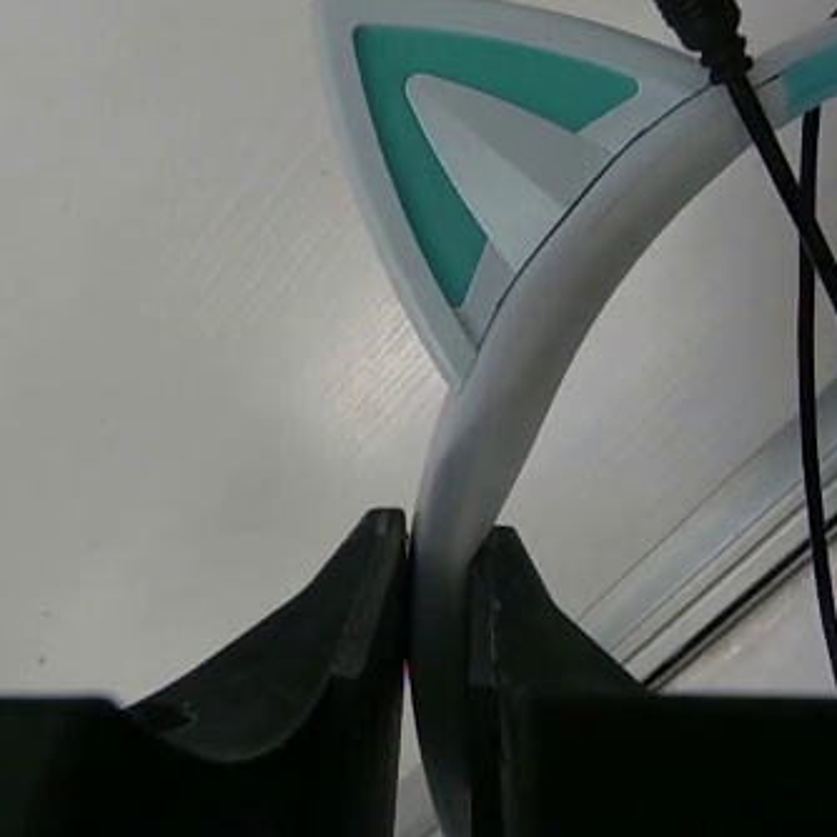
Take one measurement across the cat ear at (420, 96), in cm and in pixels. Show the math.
Physical size: about 4.0 cm
Edges: (317, 11), (562, 214)
Apparent size = sqrt((562 - 317)^2 + (214 - 11)^2) = 318 px
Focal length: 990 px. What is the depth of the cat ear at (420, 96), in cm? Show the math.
Distance = focal length * physical size / apparent size = 990 * 4.0 / 318 = 12.5 cm
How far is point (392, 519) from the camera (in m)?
0.143
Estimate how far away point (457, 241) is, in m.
0.127
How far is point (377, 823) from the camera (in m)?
0.106
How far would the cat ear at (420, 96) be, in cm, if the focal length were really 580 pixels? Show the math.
Distance = focal length * physical size / apparent size = 580 * 4.0 / 318 = 7.3 cm
